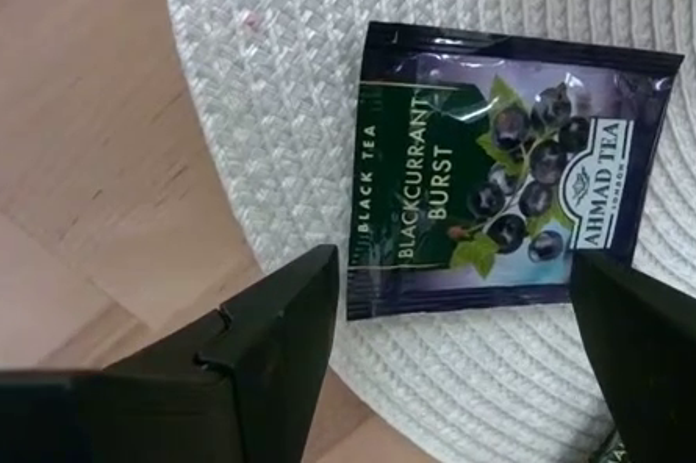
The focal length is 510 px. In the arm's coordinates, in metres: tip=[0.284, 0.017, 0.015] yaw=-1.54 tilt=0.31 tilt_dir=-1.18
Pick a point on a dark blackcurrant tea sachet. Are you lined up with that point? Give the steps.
Dark blackcurrant tea sachet: pixel (502, 182)
Going straight down, the gripper lands at: (455, 262)
Error right in the image ~ 0.012 m
Error up in the image ~ 0.018 m
Image right, in the arm's axes = (cos(yaw), sin(yaw)) = (cos(-1.54), sin(-1.54)) = (0.031, -1.000)
Image up, in the arm's axes = (-sin(yaw), cos(yaw)) = (1.000, 0.031)
Move = error right * image right + error up * image up = 0.012 * (0.031, -1.000) + 0.018 * (1.000, 0.031) = (0.018, -0.011) m
Goal = tip + move = (0.284, 0.017) + (0.018, -0.011) = (0.302, 0.006) m
Length of the move = sqrt(0.018**2 + (-0.011)**2) = 0.021 m
Lined up (within 0.02 m)? 0.021 >= 0.02, so no
